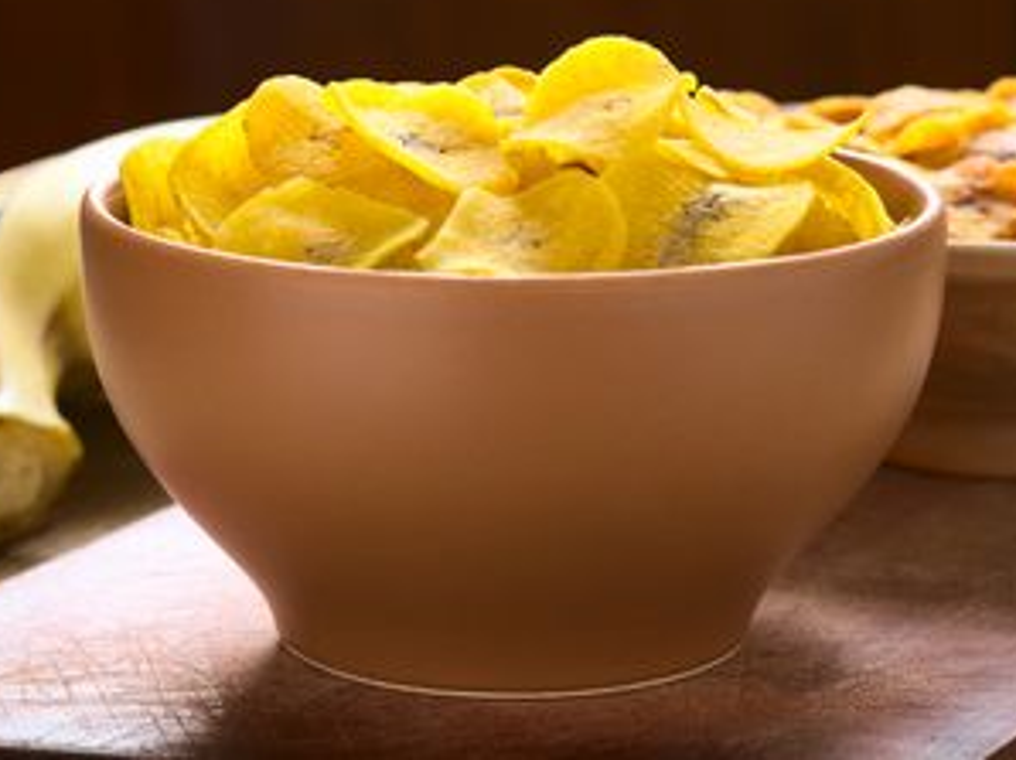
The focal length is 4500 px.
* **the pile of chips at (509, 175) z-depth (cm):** 78
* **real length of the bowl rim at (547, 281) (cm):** 15
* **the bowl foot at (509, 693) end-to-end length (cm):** 8
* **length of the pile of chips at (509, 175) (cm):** 13
